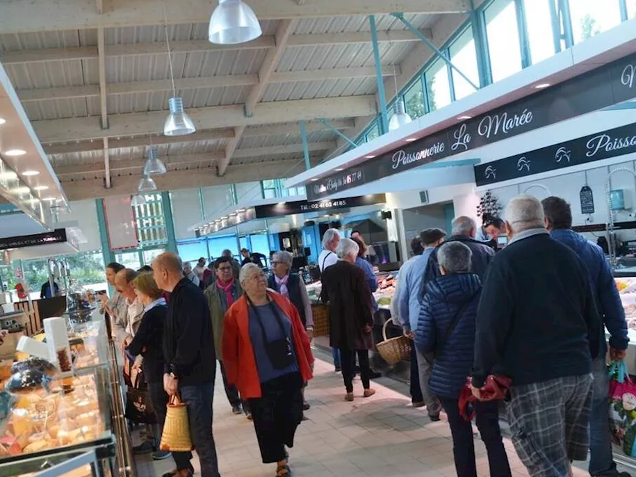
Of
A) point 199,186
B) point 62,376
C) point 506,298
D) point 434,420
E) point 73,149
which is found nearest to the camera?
point 506,298

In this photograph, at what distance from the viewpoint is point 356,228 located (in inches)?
765

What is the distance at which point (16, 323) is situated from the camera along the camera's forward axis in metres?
10.1

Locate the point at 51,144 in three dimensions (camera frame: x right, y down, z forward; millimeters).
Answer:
(-6940, -2437, 17700)

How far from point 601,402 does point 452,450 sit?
150cm

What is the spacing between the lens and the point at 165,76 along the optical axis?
13.4 metres

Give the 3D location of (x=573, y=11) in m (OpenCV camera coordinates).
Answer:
(3.63, -3.23, 9.76)

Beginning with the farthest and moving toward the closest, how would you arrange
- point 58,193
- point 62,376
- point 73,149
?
1. point 73,149
2. point 58,193
3. point 62,376

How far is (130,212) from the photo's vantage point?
86.3ft

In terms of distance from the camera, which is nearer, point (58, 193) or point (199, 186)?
point (58, 193)

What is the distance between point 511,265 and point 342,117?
14898mm

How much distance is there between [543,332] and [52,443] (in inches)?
82.7

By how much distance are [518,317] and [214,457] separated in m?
2.42

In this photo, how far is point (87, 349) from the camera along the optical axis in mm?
4698

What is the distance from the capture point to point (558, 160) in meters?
10.6

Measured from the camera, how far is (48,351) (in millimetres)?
3788

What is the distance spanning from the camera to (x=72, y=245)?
59.2 ft

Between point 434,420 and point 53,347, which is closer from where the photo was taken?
point 53,347

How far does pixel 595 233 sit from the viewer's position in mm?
10588

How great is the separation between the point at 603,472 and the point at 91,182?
2103 cm

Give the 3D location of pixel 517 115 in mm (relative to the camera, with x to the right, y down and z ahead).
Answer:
(1657, -1019, 5699)

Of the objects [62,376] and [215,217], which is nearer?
[62,376]

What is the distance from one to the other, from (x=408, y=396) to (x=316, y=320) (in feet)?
6.33
